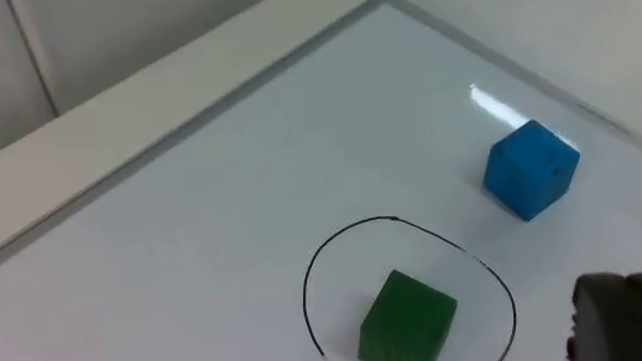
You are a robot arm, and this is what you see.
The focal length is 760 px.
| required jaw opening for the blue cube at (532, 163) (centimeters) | 7.0 |
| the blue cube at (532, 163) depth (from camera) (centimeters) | 58.6 |
